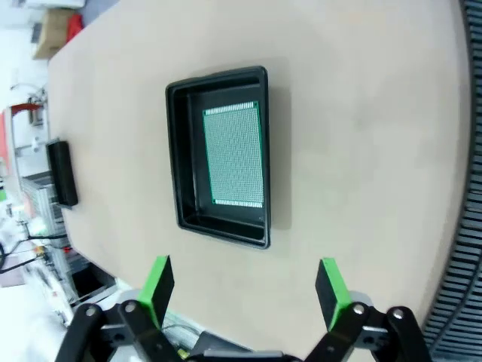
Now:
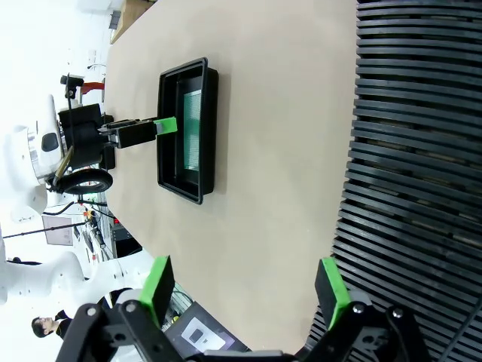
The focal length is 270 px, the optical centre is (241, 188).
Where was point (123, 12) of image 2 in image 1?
[45, 24]
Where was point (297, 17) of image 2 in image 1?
[383, 32]
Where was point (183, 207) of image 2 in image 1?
[213, 246]
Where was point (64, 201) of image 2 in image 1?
[10, 240]
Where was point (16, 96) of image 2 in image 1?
out of view
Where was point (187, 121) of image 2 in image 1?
[213, 143]
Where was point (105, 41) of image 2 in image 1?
[26, 57]
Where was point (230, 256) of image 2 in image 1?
[298, 292]
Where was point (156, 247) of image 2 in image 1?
hidden
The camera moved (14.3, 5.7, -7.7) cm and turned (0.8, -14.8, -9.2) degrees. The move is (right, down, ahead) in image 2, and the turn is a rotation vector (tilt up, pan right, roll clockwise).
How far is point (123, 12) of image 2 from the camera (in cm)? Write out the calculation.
Same point in image 1: (45, 24)
Lens distortion: too large to triangulate
Depth: about 221.8 cm
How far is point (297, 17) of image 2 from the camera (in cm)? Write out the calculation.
Same point in image 1: (383, 32)
Lens distortion: too large to triangulate
Depth: about 23.4 cm
